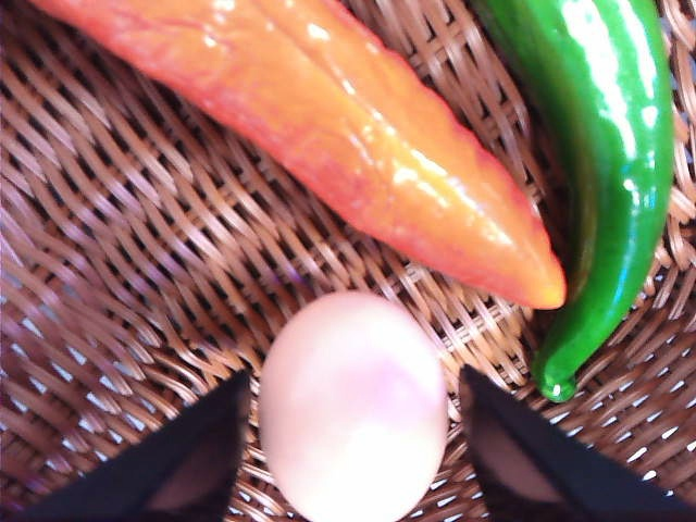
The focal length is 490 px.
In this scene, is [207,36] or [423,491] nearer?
[207,36]

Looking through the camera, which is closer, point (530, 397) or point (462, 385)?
point (462, 385)

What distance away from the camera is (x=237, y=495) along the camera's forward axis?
14.3 cm

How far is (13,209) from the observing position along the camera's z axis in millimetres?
115

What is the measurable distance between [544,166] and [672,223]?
0.132ft

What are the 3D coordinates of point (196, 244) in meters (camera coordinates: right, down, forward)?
(-0.042, -0.004, 0.124)

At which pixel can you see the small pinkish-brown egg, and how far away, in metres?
(353, 405), 0.100 metres

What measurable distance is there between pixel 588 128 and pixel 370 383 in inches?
2.62

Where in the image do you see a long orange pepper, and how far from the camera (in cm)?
(337, 141), 9.0 cm

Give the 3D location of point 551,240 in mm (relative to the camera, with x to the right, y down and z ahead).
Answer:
(49, -5, 128)

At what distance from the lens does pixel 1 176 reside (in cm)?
11.4

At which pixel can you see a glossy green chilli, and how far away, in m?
[609,163], 0.100 m

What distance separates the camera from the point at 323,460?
101mm

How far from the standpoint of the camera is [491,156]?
0.106 m

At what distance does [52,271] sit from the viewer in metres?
0.117

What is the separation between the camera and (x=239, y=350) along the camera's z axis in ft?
0.451

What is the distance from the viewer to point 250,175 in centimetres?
12.0

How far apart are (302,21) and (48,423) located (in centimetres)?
11.5

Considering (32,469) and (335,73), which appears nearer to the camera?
(335,73)

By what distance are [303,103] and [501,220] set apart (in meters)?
0.048
